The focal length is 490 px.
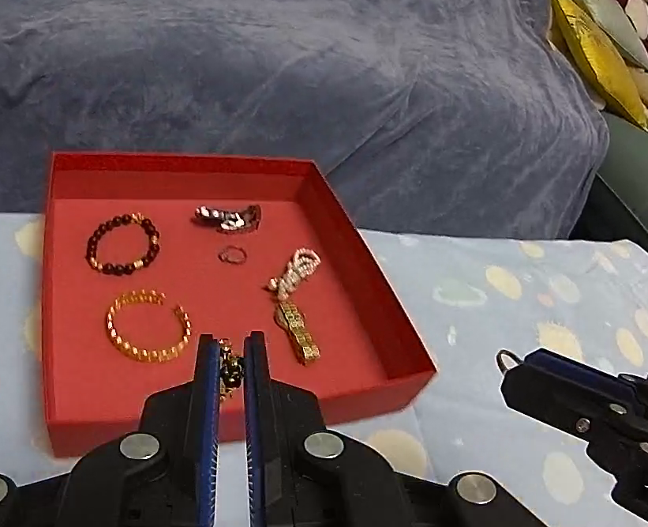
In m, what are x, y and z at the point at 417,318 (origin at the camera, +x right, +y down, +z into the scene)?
(0.081, 0.047, 0.419)

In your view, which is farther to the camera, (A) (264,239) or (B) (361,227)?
(B) (361,227)

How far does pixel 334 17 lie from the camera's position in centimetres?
99.1

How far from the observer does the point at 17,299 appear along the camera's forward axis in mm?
294

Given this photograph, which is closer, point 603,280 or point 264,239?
point 264,239

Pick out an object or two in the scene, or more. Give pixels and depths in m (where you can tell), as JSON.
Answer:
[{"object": "red tray", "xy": [234, 423]}, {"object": "gold watch band", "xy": [298, 332]}, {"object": "blue throw", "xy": [155, 0], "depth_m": 0.783}, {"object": "gold link bangle", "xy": [148, 325]}, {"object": "small thin ring", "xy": [231, 254]}, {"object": "pearl strand", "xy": [297, 272]}]

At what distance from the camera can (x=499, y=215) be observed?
1105 millimetres

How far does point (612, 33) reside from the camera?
1382 mm

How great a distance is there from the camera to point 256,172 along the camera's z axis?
0.441m

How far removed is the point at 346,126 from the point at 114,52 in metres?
0.428

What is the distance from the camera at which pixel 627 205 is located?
1.120 meters

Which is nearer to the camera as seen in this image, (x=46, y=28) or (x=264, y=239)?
(x=264, y=239)

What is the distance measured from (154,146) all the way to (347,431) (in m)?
0.613

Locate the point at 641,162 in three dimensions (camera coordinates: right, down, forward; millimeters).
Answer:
(920, -259, 1161)

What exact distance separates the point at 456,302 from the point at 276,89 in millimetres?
512

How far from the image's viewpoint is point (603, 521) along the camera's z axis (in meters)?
0.321

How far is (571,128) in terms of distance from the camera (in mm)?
1135

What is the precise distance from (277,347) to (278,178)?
0.174 m
